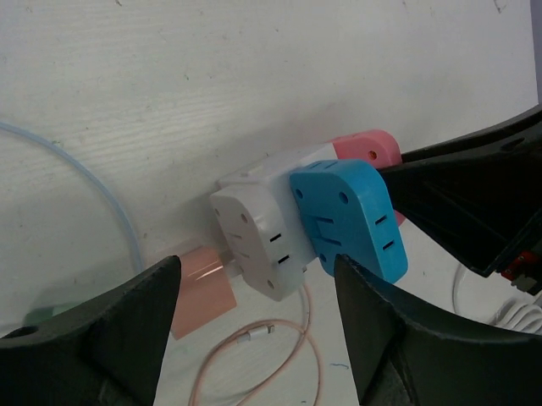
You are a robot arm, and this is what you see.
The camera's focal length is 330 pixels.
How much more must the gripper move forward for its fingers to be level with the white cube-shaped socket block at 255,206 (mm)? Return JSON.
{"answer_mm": 28}
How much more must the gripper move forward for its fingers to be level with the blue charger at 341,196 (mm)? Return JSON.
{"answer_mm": 18}
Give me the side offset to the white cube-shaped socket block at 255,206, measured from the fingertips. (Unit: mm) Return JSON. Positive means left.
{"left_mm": 2}
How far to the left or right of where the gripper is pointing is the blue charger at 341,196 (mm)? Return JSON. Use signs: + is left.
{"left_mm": -37}
